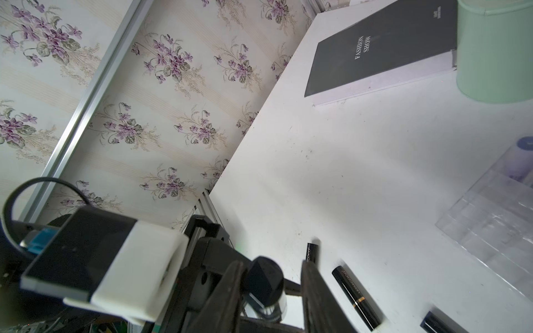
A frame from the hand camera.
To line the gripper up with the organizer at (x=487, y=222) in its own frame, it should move 10.2 inches right and 2.7 inches down.
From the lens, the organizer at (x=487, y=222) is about 8.7 inches away.
